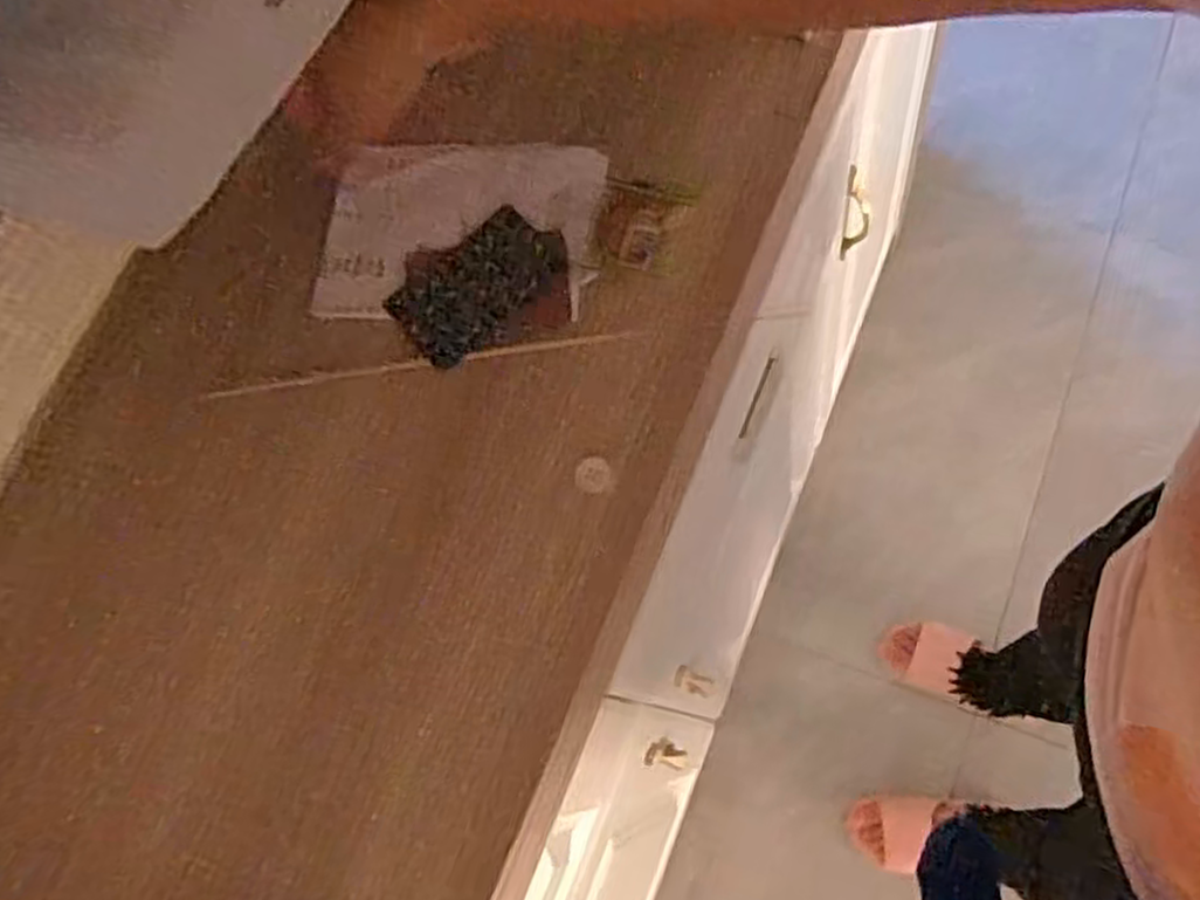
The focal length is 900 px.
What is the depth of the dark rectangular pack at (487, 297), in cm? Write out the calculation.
Opposite edges: (411, 346), (562, 235)
Real size ≈ 9.9 cm
Size in pixels = sqrt((562 - 411)^2 + (346 - 235)^2) = 187 px
Distance from the camera = focal length * real size / size in pixels = 900 * 9.9 / 187 = 47.6 cm
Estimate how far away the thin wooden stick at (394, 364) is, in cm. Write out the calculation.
Opposite edges: (201, 396), (638, 333)
Real size ≈ 22.4 cm
Size in pixels = sqrt((638 - 201)^2 + (396 - 333)^2) = 442 px
Distance from the camera = focal length * real size / size in pixels = 900 * 22.4 / 442 = 45.6 cm
